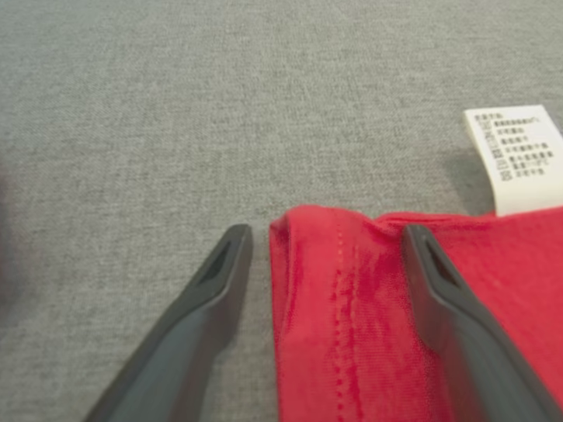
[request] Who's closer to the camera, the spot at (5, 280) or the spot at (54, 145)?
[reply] spot at (5, 280)
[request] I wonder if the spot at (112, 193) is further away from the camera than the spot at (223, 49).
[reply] No.
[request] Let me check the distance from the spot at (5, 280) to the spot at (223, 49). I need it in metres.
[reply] 0.116
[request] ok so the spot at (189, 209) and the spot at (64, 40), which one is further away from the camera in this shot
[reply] spot at (64, 40)
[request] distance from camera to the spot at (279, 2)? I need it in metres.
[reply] 0.192
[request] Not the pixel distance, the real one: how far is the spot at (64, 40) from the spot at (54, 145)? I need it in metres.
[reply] 0.074
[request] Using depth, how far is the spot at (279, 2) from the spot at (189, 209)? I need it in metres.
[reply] 0.135
